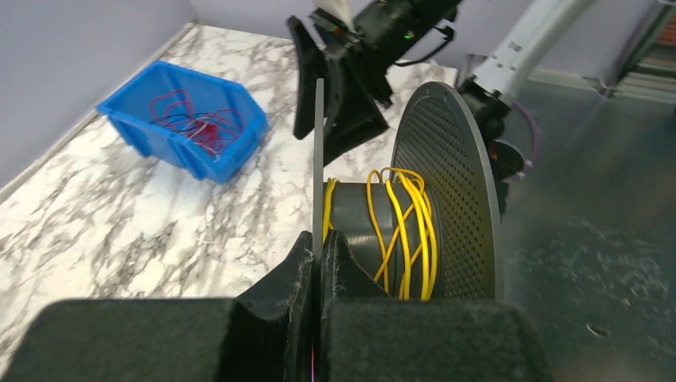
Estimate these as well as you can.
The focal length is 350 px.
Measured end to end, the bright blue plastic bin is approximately 25.7 cm.
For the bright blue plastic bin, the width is 17.2 cm.
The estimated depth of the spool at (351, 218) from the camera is 17.4 cm.
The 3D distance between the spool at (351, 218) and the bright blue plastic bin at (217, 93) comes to 55.3 cm.
